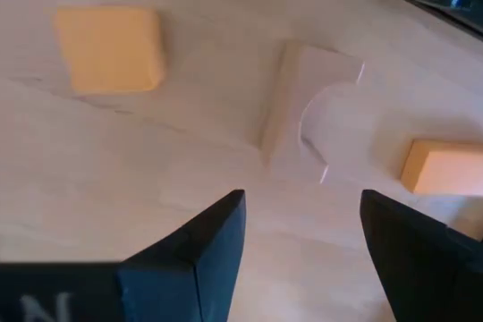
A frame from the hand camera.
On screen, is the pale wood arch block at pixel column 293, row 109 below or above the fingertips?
Above.

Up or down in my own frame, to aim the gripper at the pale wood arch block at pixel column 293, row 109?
up

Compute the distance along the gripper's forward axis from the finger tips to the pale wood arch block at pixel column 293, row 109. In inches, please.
1.9

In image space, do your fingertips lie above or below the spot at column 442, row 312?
Above.

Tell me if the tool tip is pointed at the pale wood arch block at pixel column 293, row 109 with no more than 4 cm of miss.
Yes.

